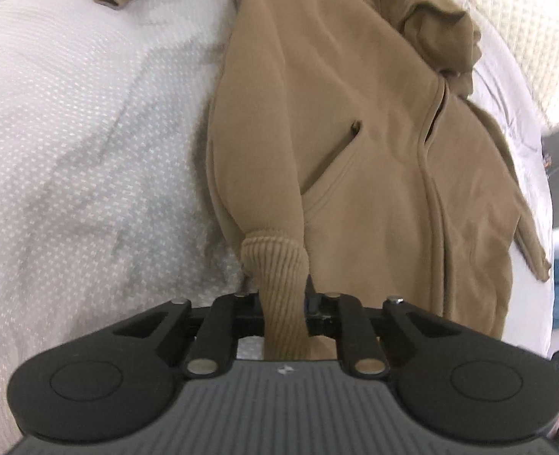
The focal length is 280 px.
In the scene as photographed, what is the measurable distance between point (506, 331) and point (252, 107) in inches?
23.71

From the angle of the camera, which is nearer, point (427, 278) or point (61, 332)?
point (61, 332)

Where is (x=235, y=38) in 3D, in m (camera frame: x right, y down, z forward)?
(-0.036, -0.150, 0.189)

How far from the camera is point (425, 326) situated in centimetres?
8.3

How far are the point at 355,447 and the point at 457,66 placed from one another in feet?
1.76

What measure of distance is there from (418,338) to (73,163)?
203 millimetres

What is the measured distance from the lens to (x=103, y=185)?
155 millimetres

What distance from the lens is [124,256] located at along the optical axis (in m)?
0.15

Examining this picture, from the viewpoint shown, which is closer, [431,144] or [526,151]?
[431,144]

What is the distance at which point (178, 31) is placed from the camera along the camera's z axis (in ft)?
0.67

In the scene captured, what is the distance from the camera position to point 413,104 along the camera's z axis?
14.03 inches

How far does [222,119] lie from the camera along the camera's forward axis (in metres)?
0.16

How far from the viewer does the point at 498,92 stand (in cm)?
67.6

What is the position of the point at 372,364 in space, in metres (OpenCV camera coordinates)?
(0.022, 0.034, 0.061)

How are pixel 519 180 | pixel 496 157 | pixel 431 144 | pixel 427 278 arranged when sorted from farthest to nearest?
pixel 519 180, pixel 496 157, pixel 431 144, pixel 427 278

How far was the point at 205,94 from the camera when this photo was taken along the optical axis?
0.20 meters

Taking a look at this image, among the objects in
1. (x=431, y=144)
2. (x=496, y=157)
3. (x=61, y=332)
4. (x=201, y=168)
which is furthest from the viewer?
(x=496, y=157)

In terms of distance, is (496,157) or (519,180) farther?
(519,180)

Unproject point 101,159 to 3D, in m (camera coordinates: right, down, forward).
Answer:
(-0.118, -0.043, 0.157)

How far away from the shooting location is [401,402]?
4.9 cm

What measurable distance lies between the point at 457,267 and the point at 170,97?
38.8cm

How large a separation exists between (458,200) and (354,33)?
0.29 meters

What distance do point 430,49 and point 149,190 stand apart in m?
0.48
